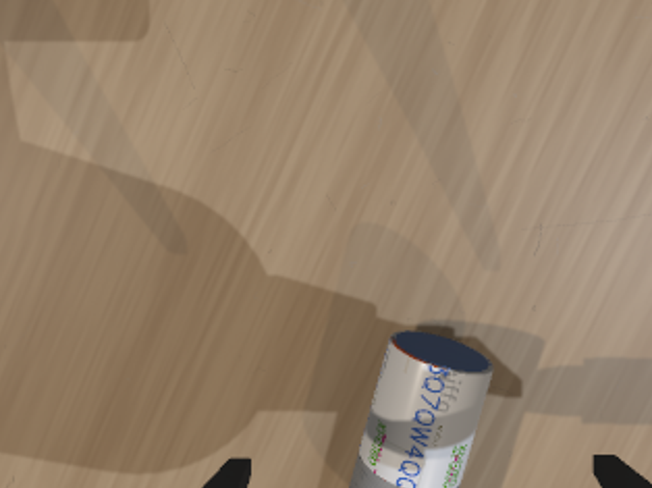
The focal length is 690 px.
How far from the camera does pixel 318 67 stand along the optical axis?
6.82 inches

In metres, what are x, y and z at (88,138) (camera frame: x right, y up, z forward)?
(-0.061, 0.028, 0.183)

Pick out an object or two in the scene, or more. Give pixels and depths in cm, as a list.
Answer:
- battery (414,451): 15.9 cm

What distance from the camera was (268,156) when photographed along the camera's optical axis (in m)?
0.178

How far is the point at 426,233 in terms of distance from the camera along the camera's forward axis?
6.96 inches

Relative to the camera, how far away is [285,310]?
0.605ft

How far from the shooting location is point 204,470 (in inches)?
7.65

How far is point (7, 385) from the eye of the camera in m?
0.197

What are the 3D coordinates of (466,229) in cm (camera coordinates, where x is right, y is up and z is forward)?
(3.6, 0.4, 17.6)

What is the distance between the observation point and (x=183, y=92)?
0.585ft

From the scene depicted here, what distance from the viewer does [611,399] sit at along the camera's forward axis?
7.02 inches
